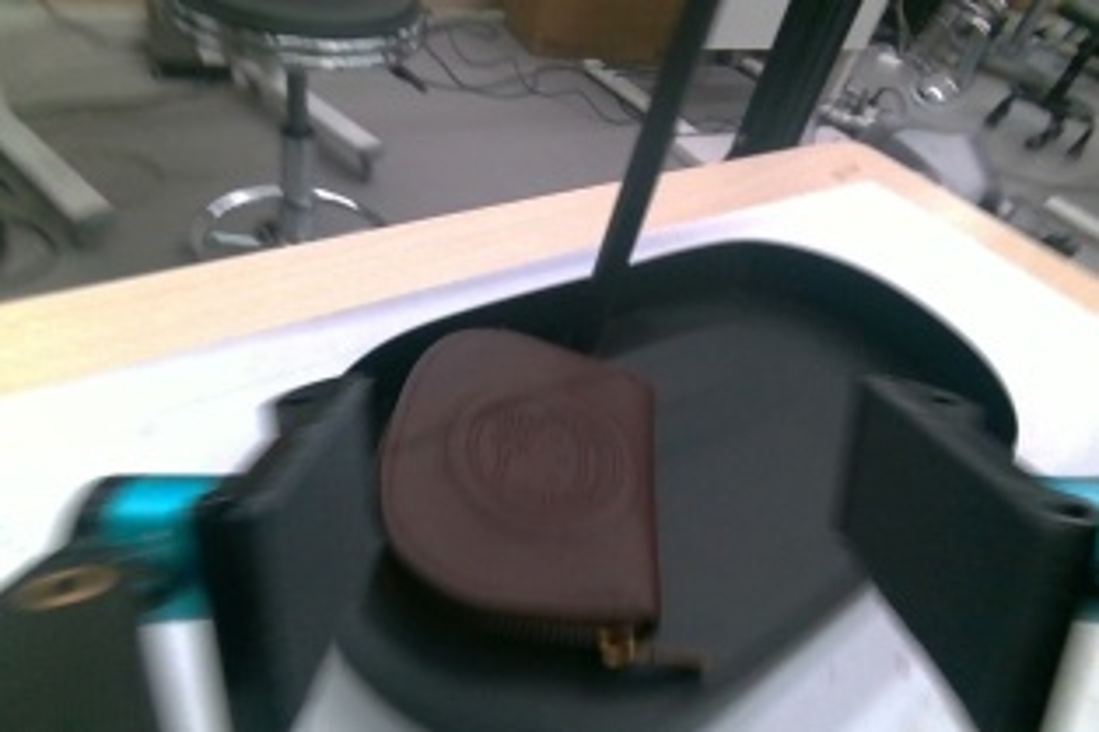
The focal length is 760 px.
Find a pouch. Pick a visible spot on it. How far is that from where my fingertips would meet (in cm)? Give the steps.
Where the fingertips would meet: at (607, 470), depth ≈ 11.4 cm
Pouch: at (526, 474), depth ≈ 22.5 cm
Ahead = object depth - fingertip depth = 22.5 - 11.4 = 11.1 cm
Right of the fingertips ≈ -1.4 cm
Down from the fingertips ≈ 0.8 cm
Distance = √(ahead² + right² + down²) = √(11.1² + (-1.4)² + 0.8²) = 11.2 cm
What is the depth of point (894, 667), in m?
0.240
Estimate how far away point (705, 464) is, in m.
0.287
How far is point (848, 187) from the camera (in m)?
0.516
